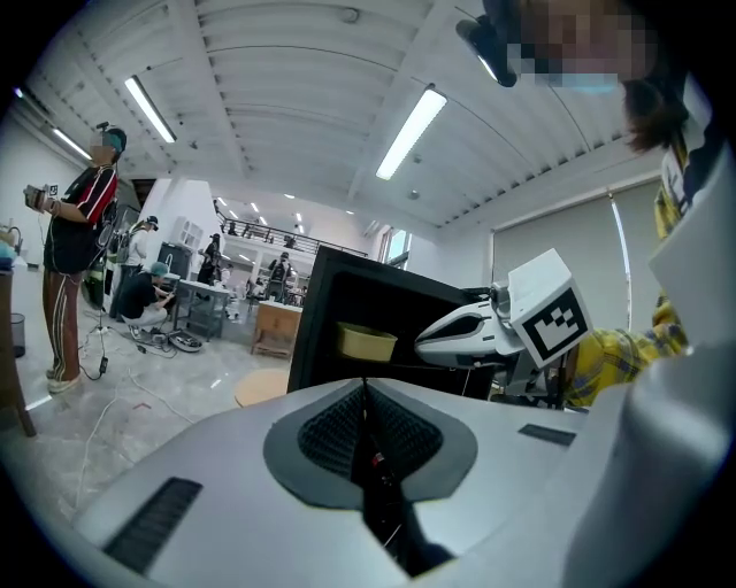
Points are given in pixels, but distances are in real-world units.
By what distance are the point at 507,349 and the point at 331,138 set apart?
2.412 metres

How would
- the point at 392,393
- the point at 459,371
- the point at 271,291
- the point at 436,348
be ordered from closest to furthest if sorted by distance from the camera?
the point at 392,393
the point at 436,348
the point at 459,371
the point at 271,291

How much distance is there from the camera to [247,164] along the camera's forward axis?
202.1 cm

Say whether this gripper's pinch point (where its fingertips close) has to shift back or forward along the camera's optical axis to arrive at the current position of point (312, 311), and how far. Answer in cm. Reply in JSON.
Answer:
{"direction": "forward", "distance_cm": 15.0}

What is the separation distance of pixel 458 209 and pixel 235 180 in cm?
384.0

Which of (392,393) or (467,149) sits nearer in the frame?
(392,393)

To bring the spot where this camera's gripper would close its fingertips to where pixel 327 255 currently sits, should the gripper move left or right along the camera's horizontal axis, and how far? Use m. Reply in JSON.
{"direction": "left", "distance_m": 0.070}

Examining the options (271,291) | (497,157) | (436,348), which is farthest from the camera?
(271,291)

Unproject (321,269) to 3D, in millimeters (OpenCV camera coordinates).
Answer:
(-70, -40, 267)

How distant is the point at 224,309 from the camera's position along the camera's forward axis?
236.4 cm

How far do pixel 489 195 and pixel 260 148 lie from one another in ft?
10.605

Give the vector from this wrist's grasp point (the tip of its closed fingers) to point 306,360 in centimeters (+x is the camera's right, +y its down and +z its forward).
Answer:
(-10.1, 5.0, 14.4)

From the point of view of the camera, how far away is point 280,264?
11.175 ft

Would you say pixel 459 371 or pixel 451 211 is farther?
pixel 451 211

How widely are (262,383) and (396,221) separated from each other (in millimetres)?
2895

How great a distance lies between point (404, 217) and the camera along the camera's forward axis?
2865 mm

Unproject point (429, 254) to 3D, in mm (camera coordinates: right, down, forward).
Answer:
(1285, -816, 3343)

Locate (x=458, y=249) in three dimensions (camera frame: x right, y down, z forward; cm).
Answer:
(154.7, -75.3, 266.1)

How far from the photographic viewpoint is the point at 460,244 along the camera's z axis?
261.8 centimetres

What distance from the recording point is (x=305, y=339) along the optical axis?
25.5cm

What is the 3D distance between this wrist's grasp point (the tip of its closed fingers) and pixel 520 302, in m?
0.137

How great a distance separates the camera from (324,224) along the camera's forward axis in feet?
13.799

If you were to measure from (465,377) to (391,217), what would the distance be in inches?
114.57

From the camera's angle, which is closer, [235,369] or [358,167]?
[235,369]

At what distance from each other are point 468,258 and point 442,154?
1.553 meters

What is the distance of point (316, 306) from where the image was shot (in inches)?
10.36

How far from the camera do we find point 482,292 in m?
0.326
